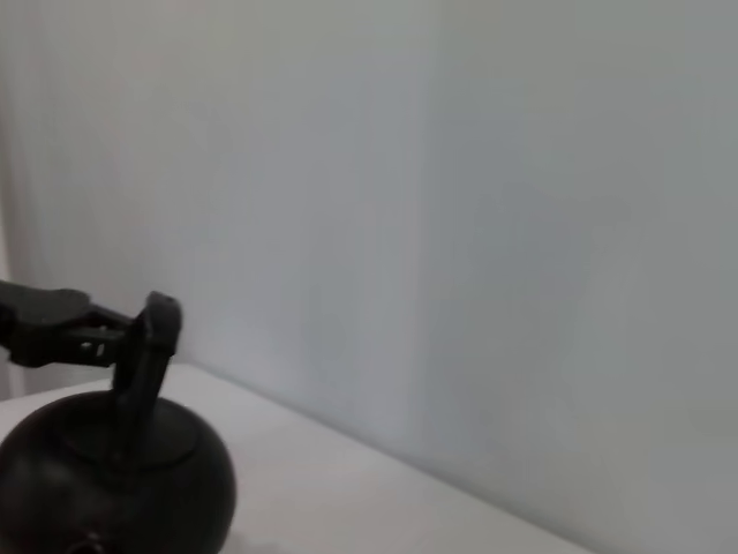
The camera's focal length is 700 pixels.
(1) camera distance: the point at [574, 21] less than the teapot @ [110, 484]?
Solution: No.
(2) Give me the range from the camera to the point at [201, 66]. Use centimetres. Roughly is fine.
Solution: Looks like 73 cm.
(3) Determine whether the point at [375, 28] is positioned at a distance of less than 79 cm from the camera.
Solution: Yes.
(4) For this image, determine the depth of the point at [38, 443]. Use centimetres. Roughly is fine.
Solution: 35 cm, roughly.
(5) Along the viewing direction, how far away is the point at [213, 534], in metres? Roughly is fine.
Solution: The point at [213, 534] sits about 0.37 m away.
